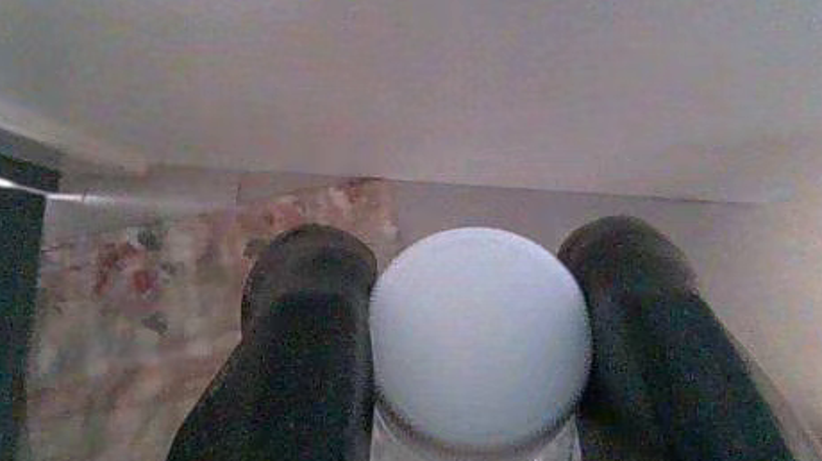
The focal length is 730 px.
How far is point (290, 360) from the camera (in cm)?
6.6
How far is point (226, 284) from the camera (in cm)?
65.3
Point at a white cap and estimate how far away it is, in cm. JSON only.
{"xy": [478, 315], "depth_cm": 8.2}
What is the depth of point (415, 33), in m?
0.256
